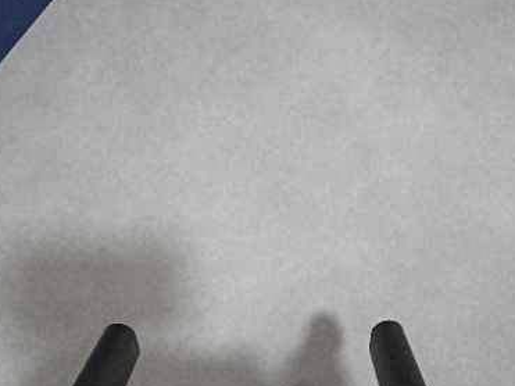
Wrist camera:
Projected onto the approach axis, the distance from the fingertips to point <65, 279> comes to 52 mm.
In the gripper's forward direction, the gap from the tips to point <510, 179> measures 72 mm.
To center on point <510, 179>, the arm must translate right.
